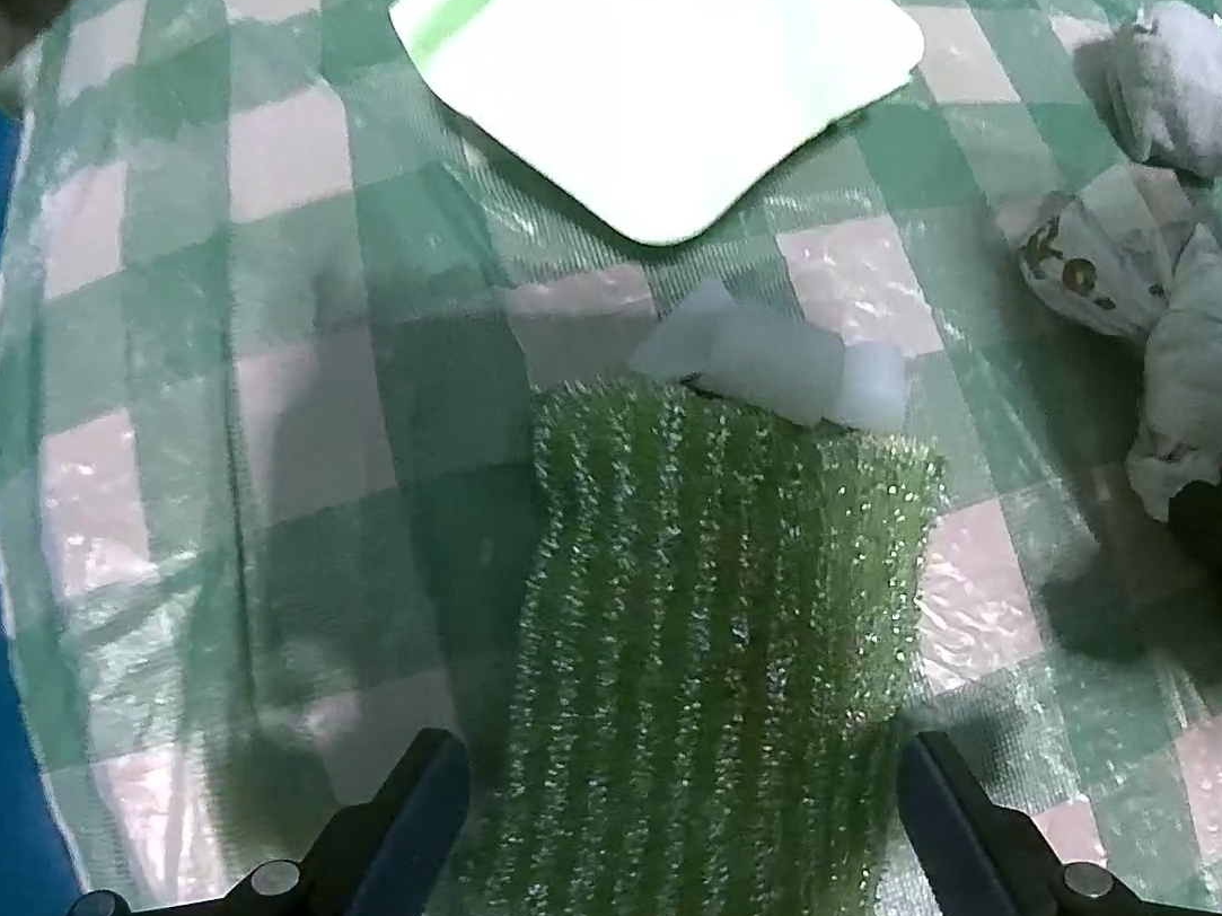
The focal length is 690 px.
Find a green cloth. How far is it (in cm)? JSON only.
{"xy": [693, 804], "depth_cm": 10.2}
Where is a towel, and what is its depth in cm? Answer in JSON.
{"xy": [1181, 76], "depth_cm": 10.2}
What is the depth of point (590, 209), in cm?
11.2
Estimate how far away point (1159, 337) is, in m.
0.103
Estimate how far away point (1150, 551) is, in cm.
12.6
